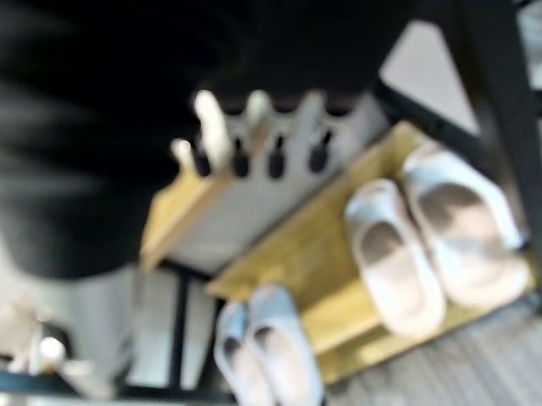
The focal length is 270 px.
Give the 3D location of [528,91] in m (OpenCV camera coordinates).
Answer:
(0.159, -0.074, 0.155)

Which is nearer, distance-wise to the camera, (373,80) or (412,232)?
(373,80)

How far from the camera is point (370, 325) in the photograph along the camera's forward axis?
1.364ft

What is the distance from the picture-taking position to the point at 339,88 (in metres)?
0.088

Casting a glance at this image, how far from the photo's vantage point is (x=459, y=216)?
37.2 cm

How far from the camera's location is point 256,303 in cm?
54.6

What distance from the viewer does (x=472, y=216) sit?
36.1 centimetres

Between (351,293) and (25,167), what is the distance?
1.554ft

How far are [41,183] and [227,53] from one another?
67 millimetres

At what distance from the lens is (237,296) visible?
688 mm

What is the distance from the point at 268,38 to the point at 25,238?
0.097 meters

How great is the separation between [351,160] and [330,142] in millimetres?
423

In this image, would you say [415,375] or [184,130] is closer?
[184,130]

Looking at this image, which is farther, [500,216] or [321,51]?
[500,216]

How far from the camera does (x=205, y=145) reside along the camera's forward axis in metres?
0.177

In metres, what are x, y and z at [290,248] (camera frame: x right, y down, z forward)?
(0.074, 0.072, 0.603)

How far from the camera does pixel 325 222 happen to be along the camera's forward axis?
0.564 m

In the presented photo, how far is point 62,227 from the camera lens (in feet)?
0.290

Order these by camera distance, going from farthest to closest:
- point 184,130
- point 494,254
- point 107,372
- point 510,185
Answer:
point 494,254 → point 510,185 → point 107,372 → point 184,130

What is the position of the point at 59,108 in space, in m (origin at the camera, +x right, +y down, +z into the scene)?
(-0.041, -0.022, 0.056)

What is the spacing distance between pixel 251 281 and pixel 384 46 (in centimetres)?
62.5

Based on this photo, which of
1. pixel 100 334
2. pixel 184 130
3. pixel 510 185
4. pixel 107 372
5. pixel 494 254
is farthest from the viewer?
pixel 494 254

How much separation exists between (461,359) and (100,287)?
0.703 metres
